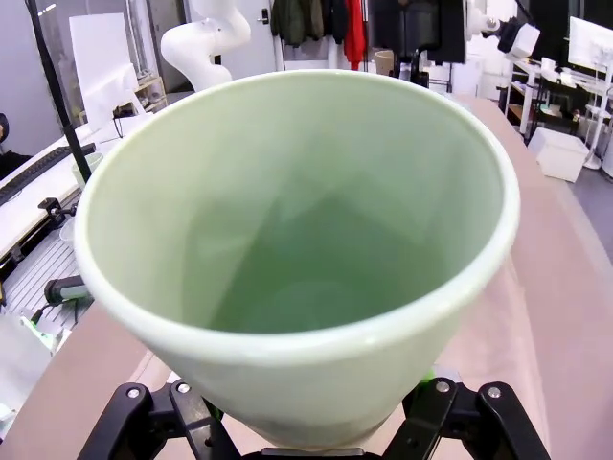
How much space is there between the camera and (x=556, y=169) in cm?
208.2

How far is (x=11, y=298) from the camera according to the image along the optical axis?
0.564 metres

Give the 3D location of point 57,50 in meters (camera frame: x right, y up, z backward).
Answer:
(-2.122, 1.619, -2.070)

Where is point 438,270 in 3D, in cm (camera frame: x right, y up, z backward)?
(3.9, -0.9, -9.9)

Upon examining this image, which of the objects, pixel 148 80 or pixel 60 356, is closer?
pixel 60 356

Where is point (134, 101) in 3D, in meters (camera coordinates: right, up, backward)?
(-0.638, 0.515, -1.097)

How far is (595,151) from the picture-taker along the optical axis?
2.242m

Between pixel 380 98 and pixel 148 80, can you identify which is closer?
pixel 380 98

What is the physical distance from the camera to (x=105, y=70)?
0.919 metres

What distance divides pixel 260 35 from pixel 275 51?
0.883ft

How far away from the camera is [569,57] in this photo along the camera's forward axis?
1.930 metres

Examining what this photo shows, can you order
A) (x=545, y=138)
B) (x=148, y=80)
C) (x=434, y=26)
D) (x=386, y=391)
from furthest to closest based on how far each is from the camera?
(x=148, y=80)
(x=545, y=138)
(x=434, y=26)
(x=386, y=391)

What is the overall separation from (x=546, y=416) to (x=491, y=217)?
26.4 centimetres

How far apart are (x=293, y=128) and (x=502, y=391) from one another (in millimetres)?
106

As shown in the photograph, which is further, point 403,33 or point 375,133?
point 403,33

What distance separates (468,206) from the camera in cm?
8.0

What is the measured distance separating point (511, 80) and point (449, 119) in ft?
11.634

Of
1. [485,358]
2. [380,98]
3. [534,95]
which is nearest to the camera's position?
[380,98]

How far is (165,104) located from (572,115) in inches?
146.78

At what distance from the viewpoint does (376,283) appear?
0.133m

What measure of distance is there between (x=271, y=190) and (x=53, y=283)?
0.618 m

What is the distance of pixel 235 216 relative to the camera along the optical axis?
12.0cm

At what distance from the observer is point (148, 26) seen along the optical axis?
3090 millimetres
